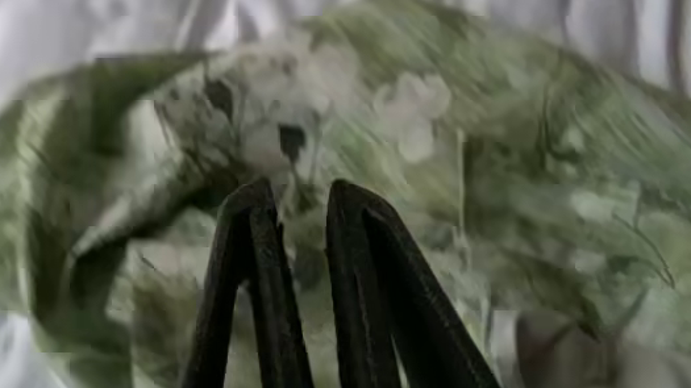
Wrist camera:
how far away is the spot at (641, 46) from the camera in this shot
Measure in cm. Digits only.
48.8
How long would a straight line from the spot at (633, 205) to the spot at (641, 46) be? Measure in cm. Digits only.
9.4
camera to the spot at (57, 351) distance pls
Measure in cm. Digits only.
38.6
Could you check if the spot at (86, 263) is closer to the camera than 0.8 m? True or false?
True.
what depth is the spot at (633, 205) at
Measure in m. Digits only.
0.453
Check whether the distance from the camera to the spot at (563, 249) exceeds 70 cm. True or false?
False.
